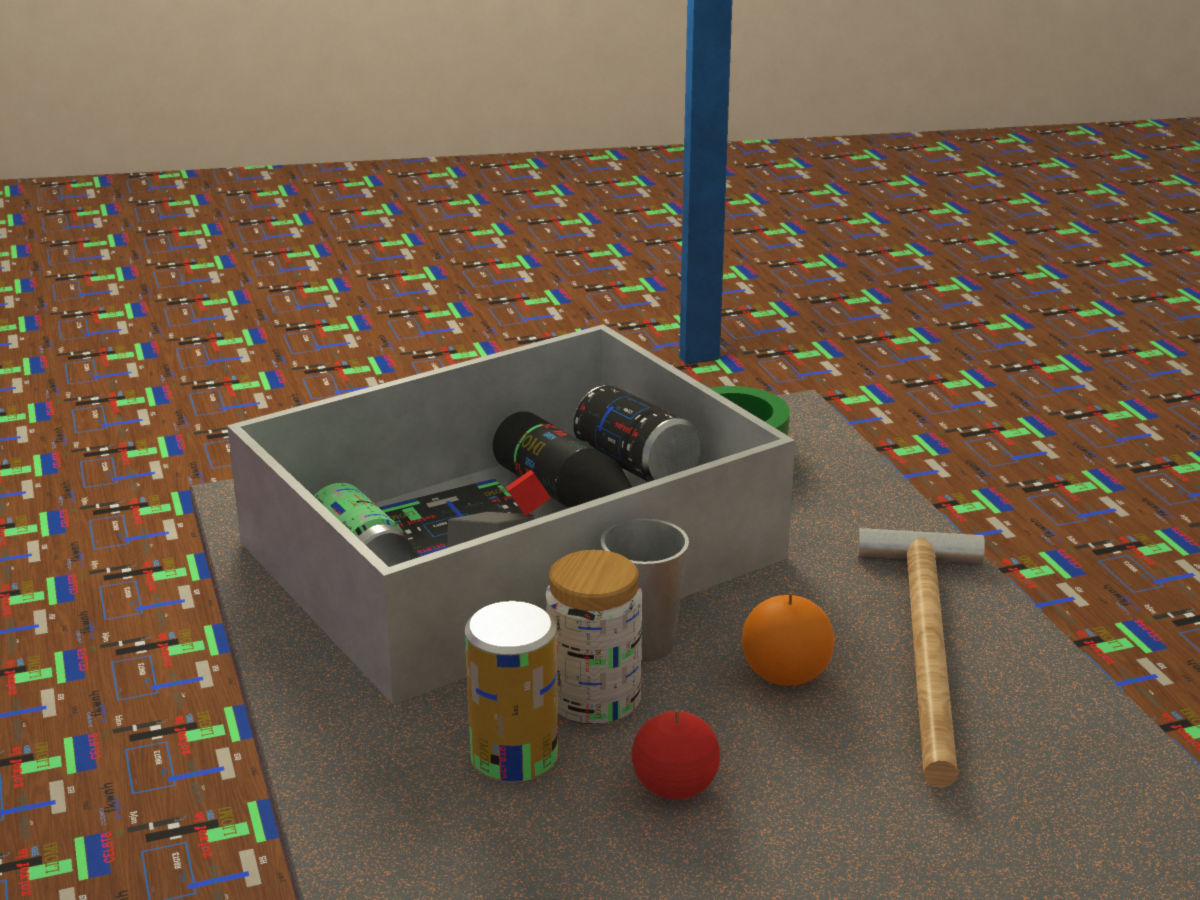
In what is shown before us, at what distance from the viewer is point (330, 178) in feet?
15.057

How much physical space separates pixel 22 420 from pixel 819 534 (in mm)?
2179

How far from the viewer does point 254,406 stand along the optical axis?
3.398 metres

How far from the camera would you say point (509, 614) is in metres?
1.269

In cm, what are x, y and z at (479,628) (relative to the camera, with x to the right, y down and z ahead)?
(-8.7, 12.8, 125.3)

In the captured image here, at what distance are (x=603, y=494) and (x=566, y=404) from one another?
202 mm

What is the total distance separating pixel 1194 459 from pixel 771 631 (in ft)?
6.811

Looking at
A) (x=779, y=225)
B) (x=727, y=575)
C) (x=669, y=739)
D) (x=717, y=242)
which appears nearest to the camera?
(x=669, y=739)

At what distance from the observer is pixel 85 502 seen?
3.063m

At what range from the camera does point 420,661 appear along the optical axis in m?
1.375

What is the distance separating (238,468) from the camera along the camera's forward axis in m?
1.546

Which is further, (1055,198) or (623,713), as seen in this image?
(1055,198)

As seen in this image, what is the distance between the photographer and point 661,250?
413.0 cm

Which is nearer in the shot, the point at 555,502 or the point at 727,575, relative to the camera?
the point at 727,575

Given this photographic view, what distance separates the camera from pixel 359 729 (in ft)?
4.423

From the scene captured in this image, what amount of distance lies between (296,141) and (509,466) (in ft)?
10.467

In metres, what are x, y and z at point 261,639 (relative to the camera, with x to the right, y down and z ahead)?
(-0.283, 0.158, 1.457)
